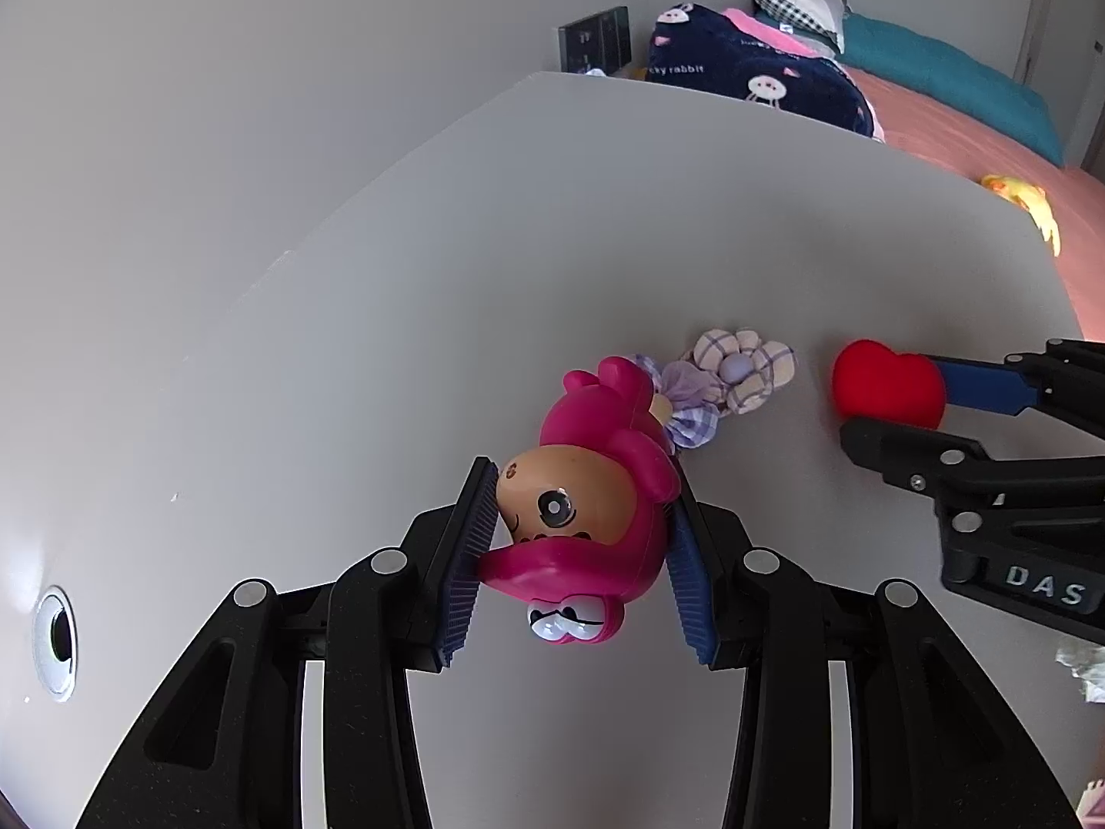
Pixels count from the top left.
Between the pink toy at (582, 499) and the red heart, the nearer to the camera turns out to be the pink toy.
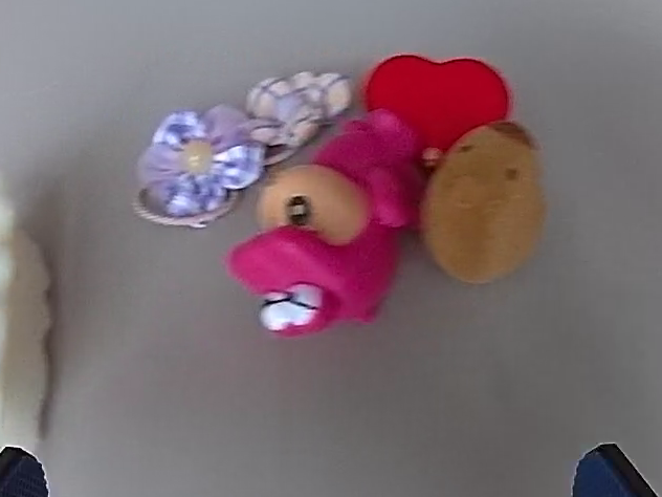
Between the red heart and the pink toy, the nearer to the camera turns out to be the pink toy.
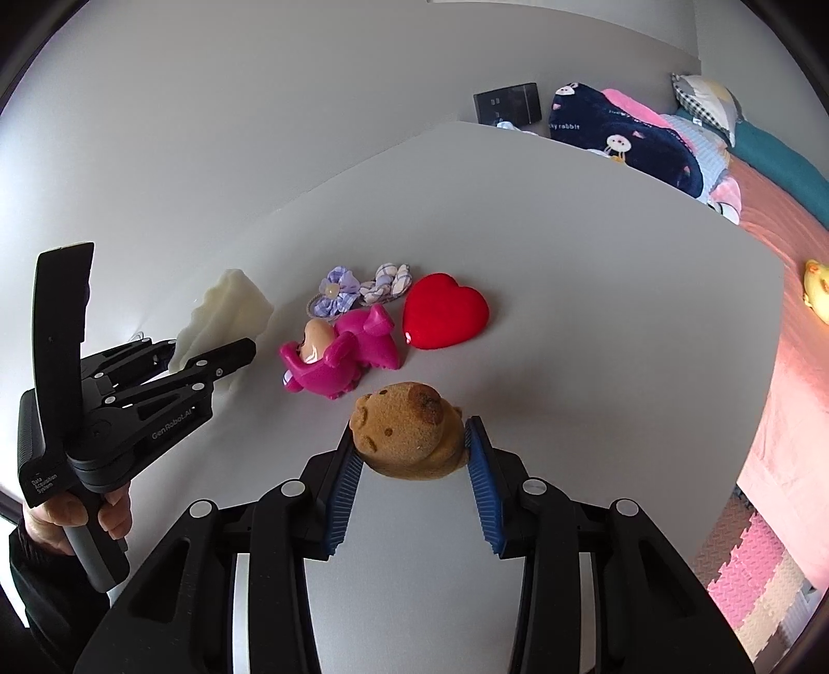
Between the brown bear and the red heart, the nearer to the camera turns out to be the brown bear.
